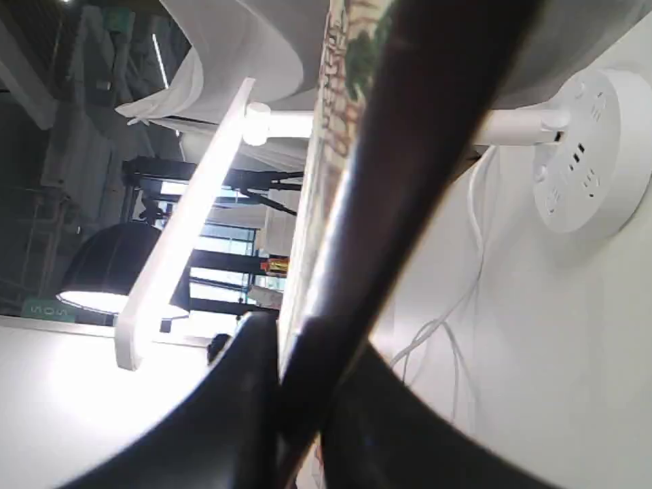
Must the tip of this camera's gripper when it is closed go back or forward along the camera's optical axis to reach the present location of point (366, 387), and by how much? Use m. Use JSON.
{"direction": "back", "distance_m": 0.034}

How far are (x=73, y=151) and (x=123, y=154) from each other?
16.69 inches

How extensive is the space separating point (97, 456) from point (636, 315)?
370.0cm

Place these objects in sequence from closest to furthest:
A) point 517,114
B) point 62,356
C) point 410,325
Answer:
1. point 517,114
2. point 410,325
3. point 62,356

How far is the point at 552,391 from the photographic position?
605 mm

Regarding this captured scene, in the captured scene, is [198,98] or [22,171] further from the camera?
[22,171]

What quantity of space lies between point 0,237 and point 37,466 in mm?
1818

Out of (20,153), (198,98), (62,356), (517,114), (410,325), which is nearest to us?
(517,114)

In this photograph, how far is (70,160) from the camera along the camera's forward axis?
5.20 m

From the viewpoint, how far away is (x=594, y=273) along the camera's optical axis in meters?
0.55

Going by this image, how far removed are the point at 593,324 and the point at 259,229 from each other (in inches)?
103.94

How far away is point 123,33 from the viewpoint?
19.037ft

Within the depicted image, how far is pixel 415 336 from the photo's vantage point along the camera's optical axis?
1063 millimetres

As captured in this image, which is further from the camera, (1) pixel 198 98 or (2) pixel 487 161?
(1) pixel 198 98

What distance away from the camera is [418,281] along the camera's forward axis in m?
1.10

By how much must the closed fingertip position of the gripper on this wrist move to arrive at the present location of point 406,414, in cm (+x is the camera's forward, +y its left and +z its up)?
(-4.2, -1.6, 0.2)

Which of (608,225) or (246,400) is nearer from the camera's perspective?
(246,400)

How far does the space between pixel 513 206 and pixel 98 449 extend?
3.52 m

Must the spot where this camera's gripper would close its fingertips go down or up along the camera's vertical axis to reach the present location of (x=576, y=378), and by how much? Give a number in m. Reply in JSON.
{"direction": "down", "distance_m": 0.095}

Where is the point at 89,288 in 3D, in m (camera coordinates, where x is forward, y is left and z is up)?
(3.285, 1.270, -0.239)

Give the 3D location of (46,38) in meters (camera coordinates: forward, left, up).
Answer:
(4.865, 2.274, 1.677)

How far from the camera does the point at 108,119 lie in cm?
553.9

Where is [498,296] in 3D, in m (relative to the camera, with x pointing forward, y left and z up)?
(0.754, -0.206, -0.062)

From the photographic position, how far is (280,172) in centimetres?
283.2

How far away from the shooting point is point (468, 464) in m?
0.07

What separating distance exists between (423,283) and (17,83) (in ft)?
14.33

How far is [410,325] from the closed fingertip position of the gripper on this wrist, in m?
1.02
